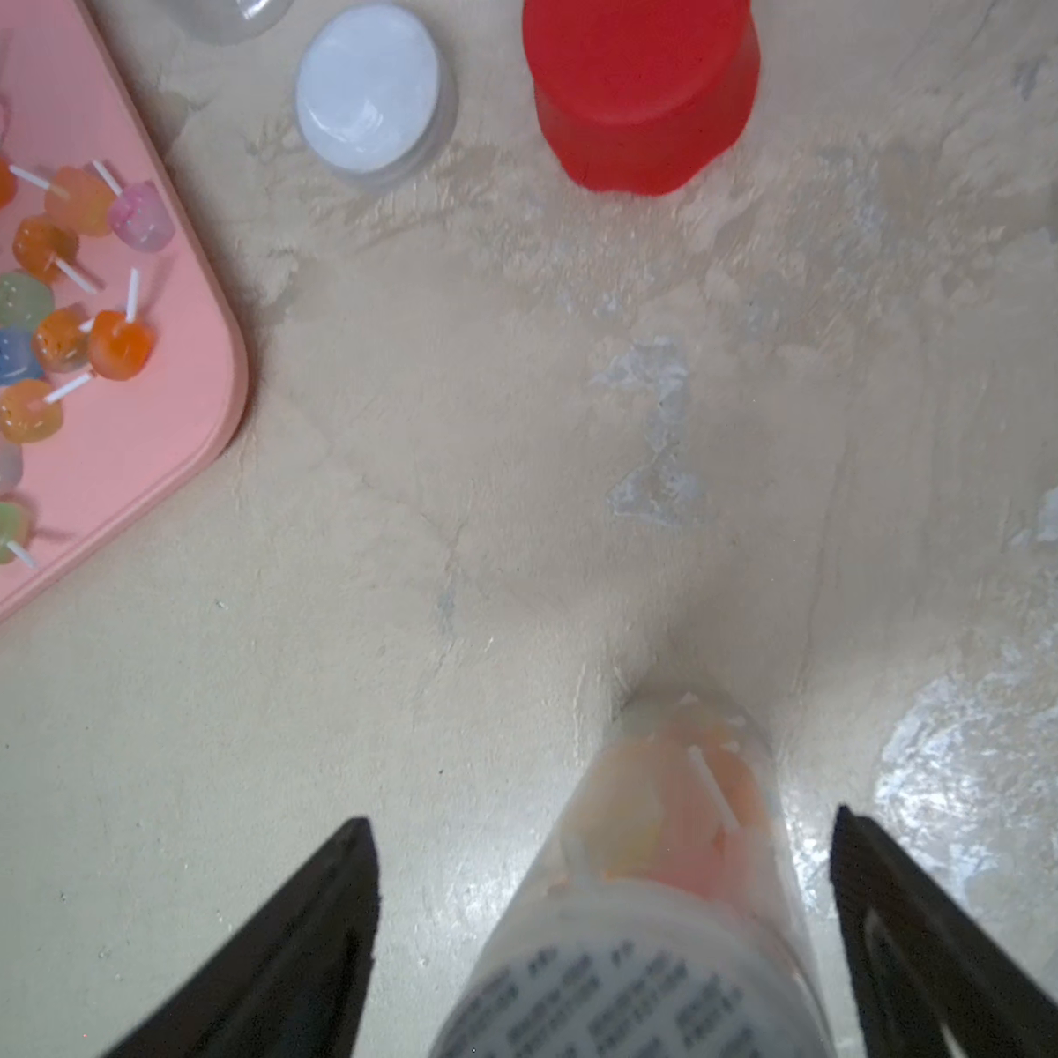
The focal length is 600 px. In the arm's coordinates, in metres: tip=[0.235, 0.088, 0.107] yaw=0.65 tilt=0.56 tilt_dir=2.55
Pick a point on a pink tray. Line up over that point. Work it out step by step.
Pink tray: at (151, 428)
Spot straight below the gripper: (611, 862)
Gap right in the picture ~ -0.197 m
Gap up in the picture ~ 0.091 m
Picture right, in the arm's axes = (cos(yaw), sin(yaw)) = (cos(0.65), sin(0.65)) = (0.796, 0.605)
Picture up, in the arm's axes = (-sin(yaw), cos(yaw)) = (-0.605, 0.796)
Move = gap right * picture right + gap up * picture up = -0.197 * (0.796, 0.605) + 0.091 * (-0.605, 0.796) = (-0.212, -0.047) m
Target = tip + move = (0.235, 0.088) + (-0.212, -0.047) = (0.023, 0.041) m
Distance to move = sqrt((-0.212)**2 + (-0.047)**2) = 0.217 m
Lined up before moving (within 0.02 m)? 0.217 >= 0.02, so no
